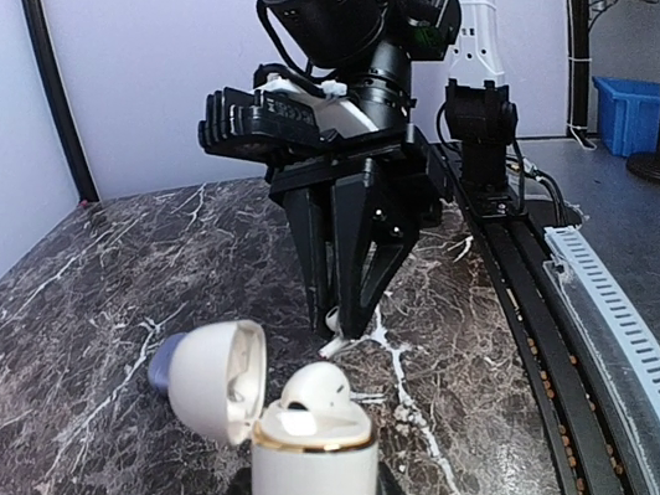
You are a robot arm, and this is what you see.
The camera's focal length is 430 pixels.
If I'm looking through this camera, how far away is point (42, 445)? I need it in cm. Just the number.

26.9

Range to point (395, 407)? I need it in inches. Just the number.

11.2

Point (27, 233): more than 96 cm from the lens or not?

No

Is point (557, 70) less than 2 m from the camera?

Yes

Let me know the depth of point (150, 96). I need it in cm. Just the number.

73.4

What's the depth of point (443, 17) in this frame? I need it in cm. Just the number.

27.0

